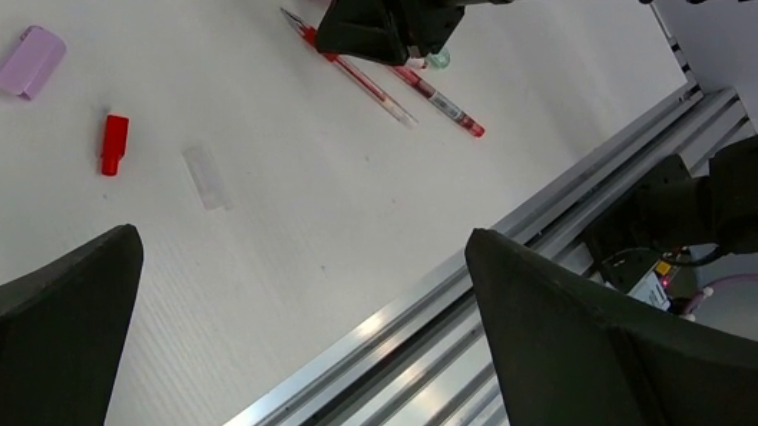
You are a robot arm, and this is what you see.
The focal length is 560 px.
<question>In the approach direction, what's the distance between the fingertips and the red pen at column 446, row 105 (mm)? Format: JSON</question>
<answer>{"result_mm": 253}</answer>
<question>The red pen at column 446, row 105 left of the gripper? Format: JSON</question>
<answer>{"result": false}</answer>
